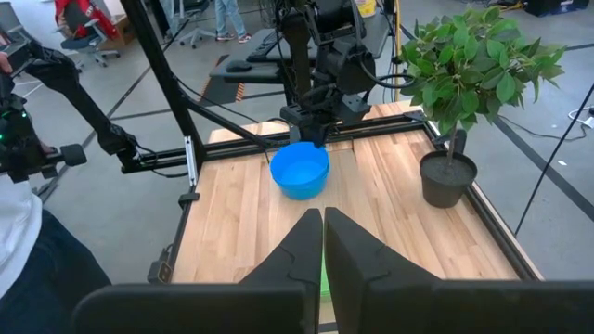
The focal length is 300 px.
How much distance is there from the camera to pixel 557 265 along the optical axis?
1.41m

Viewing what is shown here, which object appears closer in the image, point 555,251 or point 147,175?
point 555,251

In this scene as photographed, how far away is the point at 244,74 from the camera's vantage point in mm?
1325

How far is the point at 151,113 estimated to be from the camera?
306.2 cm

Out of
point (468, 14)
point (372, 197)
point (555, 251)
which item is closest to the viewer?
point (468, 14)

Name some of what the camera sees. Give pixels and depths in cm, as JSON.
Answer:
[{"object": "dark pot", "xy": [446, 178], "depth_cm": 67.6}]

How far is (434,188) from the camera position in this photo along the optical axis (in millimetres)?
680

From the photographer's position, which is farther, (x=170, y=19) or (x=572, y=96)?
(x=170, y=19)

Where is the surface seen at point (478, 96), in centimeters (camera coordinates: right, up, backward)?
(29.1, 11.4, -47.3)

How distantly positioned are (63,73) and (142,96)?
2946 mm

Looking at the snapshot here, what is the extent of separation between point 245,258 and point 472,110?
54.5 cm

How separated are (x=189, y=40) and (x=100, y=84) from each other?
134.1 centimetres

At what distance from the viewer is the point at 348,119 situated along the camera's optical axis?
537mm

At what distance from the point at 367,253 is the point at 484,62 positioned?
0.48m

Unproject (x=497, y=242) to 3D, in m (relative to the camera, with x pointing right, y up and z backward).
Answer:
(0.432, -0.155, -0.633)

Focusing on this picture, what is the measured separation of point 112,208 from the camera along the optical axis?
2.13 metres

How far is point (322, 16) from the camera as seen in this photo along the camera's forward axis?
18.27 inches

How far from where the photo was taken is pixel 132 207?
6.901ft
